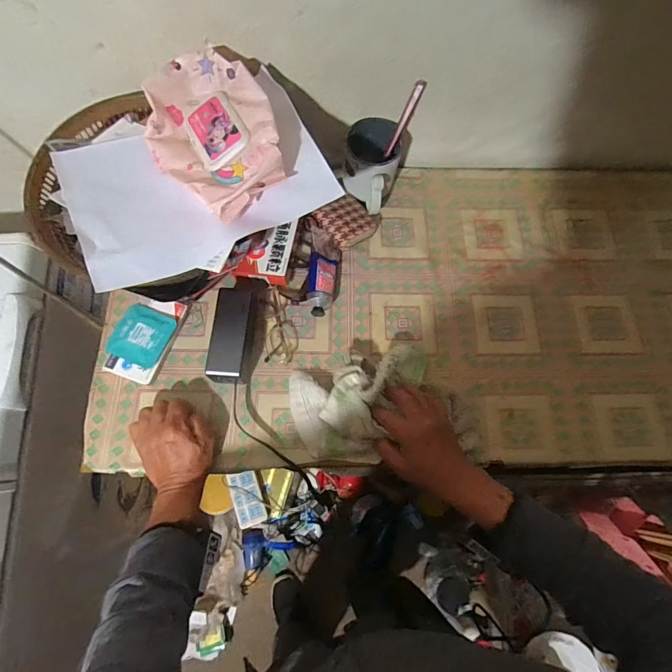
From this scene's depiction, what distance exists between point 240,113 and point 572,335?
0.57m

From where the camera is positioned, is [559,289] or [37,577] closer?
[559,289]

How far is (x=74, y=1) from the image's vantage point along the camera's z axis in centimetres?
43.1

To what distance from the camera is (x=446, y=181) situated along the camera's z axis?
0.68 meters

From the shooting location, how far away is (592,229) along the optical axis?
665 mm

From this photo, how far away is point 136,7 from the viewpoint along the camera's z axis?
444 mm

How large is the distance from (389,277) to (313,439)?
27.8cm

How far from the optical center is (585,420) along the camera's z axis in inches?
22.57

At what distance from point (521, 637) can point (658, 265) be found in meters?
0.79

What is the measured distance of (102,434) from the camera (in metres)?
0.54

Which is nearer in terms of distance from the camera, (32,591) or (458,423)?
(458,423)

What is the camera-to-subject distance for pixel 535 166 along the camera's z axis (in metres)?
0.69

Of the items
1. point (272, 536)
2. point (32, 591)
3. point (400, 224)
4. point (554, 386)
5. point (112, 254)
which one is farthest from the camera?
point (272, 536)

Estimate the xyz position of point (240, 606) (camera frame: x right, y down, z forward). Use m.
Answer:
(-0.298, 0.848, 1.224)

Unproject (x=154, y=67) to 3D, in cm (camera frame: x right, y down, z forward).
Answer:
(-23.2, -34.2, 49.8)

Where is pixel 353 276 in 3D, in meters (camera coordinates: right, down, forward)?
(0.027, -0.095, 0.623)

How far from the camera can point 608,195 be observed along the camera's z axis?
677mm

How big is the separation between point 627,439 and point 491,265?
32.5cm

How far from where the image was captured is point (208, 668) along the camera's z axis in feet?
3.78

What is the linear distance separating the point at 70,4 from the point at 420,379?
613mm

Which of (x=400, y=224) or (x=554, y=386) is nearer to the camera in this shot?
(x=554, y=386)

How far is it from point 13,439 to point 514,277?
0.82m

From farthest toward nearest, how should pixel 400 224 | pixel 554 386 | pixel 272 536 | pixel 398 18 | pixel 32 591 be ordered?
pixel 272 536
pixel 32 591
pixel 400 224
pixel 554 386
pixel 398 18
